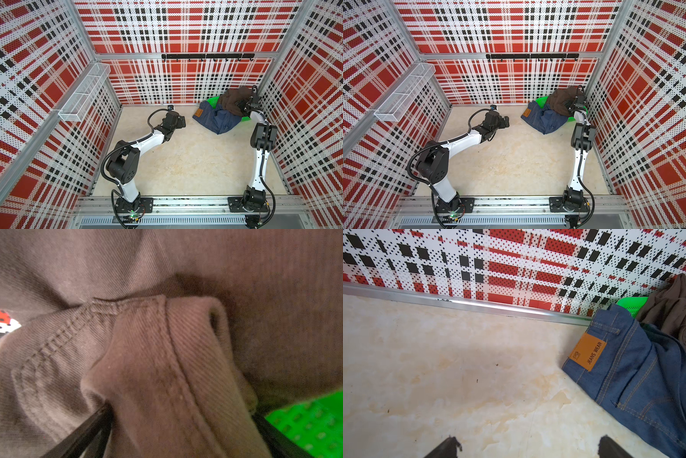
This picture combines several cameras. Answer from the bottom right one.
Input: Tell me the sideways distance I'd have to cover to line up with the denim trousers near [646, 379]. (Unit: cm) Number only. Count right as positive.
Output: +20.3
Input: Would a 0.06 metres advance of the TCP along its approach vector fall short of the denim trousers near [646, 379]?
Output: Yes.
